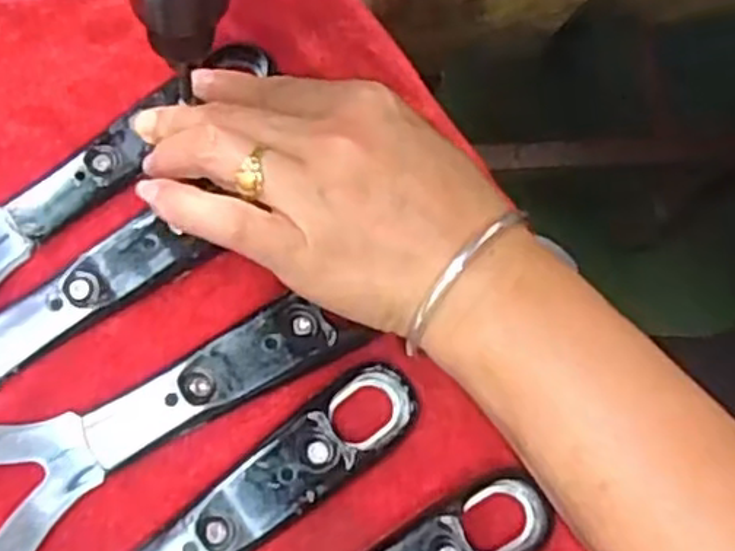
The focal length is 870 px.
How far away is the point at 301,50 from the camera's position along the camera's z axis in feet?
1.207

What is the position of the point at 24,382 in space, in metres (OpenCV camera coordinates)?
(-0.121, 0.038, 0.297)

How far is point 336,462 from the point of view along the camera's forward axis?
297 millimetres

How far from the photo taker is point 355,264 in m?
0.275

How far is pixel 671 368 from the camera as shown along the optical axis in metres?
0.280

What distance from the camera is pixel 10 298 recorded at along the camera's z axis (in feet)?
1.002

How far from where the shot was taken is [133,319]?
0.316 m

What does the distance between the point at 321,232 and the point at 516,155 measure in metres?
0.581

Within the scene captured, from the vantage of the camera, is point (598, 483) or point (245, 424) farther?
point (245, 424)

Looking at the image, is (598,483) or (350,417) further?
(350,417)

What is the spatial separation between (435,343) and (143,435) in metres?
0.105

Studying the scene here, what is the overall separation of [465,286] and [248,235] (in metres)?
0.073

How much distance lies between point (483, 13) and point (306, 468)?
24.9 cm

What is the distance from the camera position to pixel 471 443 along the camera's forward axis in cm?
32.0

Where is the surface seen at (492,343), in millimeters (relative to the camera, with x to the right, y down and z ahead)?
(38, 21, 283)

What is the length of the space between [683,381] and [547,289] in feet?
0.152

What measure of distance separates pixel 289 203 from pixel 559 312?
0.090m

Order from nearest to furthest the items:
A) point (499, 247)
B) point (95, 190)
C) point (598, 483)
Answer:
point (598, 483) → point (499, 247) → point (95, 190)

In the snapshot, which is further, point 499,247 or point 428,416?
point 428,416

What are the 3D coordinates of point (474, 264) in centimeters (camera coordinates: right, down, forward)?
(3.3, -0.4, 28.7)

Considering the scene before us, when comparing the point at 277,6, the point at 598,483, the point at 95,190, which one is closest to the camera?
the point at 598,483

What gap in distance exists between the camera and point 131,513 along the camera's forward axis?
294 millimetres

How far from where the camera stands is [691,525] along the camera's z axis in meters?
0.250
